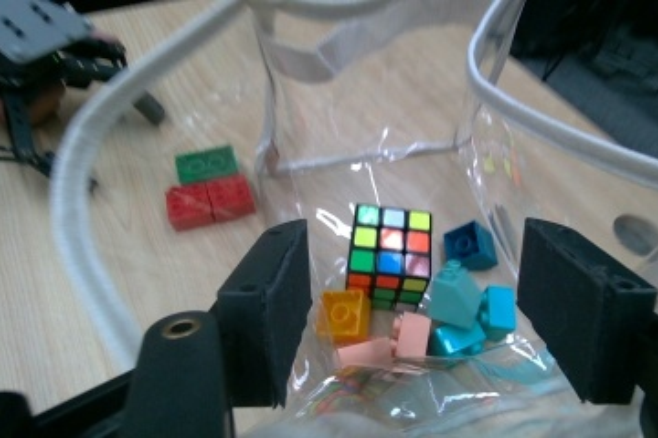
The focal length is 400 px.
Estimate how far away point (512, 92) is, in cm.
47.8
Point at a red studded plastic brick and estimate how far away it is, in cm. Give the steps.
Location: (229, 194)
Opposite edges: (210, 202), (249, 193)
Size in pixels = sqrt((249 - 210)^2 + (202 - 193)^2) = 40 px
True size: about 3.1 cm
Distance = focal length * true size / size in pixels = 400 * 3.1 / 40 = 31.0 cm
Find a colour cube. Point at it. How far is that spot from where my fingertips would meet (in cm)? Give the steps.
Where the fingertips would meet: pixel (412, 242), depth: about 11.2 cm
Colour cube: pixel (388, 265), depth: about 26.4 cm
Forward = object depth - fingertip depth = 26.4 - 11.2 = 15.2 cm
Right of the fingertips: about -0.4 cm
Down from the fingertips: about 2.4 cm
Total distance = sqrt(forward^2 + right^2 + down^2) = sqrt(15.2^2 + (-0.4)^2 + 2.4^2) = 15.4 cm
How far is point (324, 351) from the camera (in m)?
0.279
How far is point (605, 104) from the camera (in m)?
1.563
